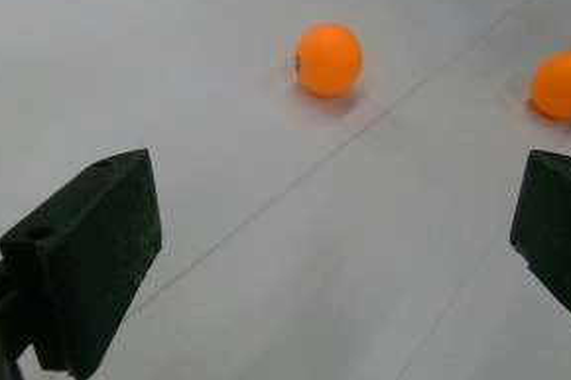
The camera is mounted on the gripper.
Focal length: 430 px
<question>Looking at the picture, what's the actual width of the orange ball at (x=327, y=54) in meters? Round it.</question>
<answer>0.04m</answer>
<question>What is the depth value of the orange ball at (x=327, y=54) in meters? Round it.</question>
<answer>0.23m</answer>
